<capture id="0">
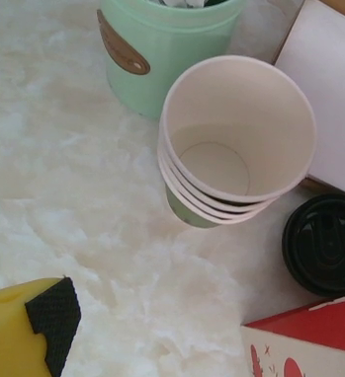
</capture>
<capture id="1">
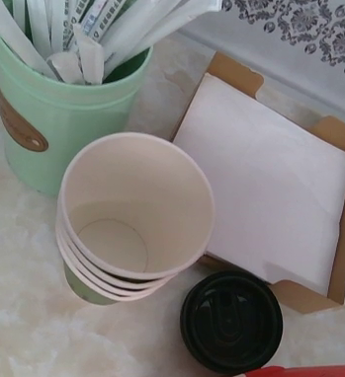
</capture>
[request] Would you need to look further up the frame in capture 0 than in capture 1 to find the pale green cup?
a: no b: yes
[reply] b
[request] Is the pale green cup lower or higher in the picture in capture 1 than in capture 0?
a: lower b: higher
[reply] a
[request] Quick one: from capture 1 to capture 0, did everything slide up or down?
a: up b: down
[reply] a
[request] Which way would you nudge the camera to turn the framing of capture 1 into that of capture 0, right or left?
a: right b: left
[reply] b
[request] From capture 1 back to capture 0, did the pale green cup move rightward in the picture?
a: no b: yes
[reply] b
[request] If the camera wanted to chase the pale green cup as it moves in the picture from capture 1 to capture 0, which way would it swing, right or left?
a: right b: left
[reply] a
